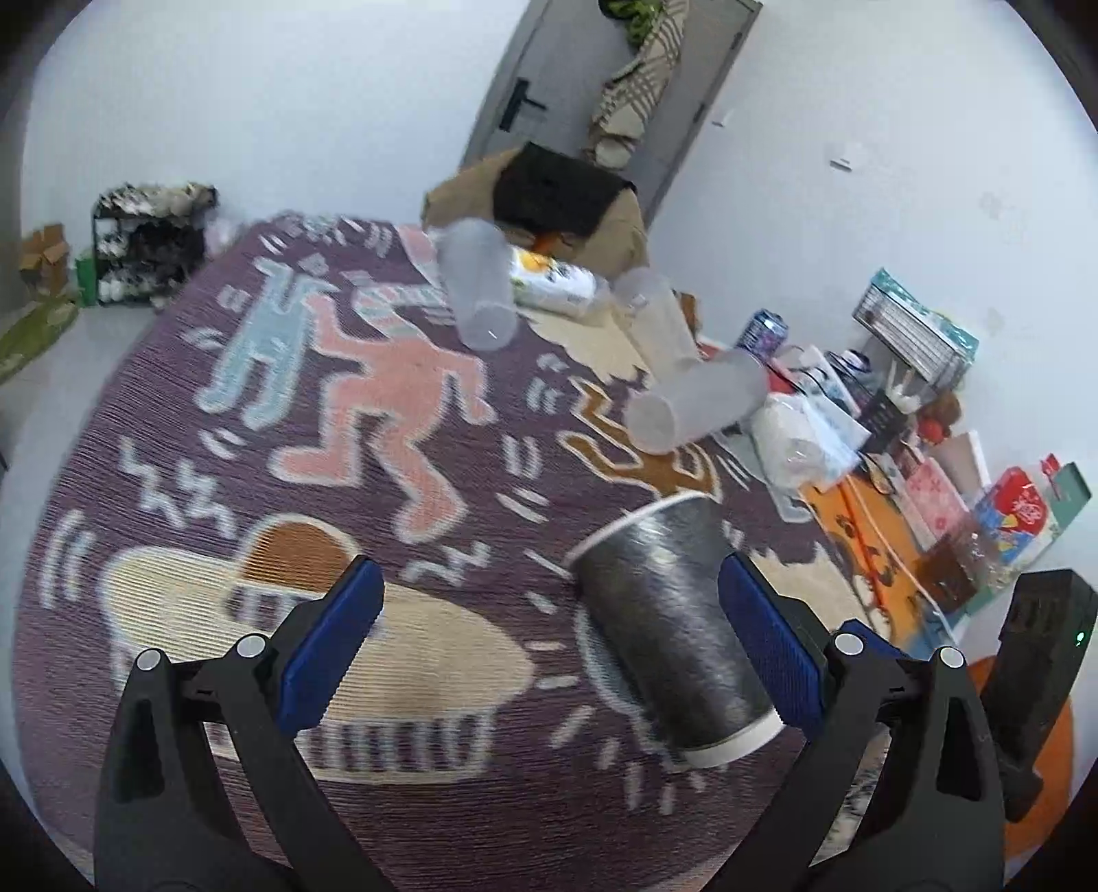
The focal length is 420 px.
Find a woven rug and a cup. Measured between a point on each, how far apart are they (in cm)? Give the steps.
Woven rug: pixel (302, 416), depth ≈ 25.2 cm
Cup: pixel (474, 252), depth ≈ 40.4 cm
Difference across the image ≈ 20.1 cm
Depth difference = 40.4 - 25.2 = 15.2 cm
Total distance = sqrt(difference across the image^2 + depth difference^2) = sqrt(20.1^2 + 15.2^2) = 25.2 cm
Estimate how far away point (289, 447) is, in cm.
23.2
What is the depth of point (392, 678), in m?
0.165
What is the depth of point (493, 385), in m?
0.355
